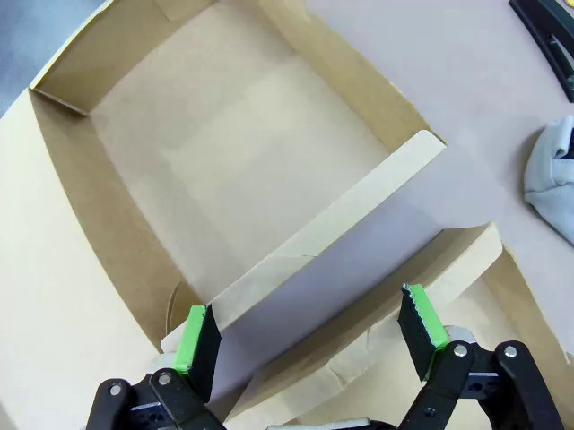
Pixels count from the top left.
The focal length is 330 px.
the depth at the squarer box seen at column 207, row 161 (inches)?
It's 9.8 inches away.

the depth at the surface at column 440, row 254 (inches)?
It's 7.1 inches away.

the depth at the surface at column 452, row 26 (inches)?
It's 10.8 inches away.

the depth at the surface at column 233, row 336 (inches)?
It's 9.3 inches away.

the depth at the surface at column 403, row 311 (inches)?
It's 5.3 inches away.

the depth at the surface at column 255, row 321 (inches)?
It's 9.3 inches away.

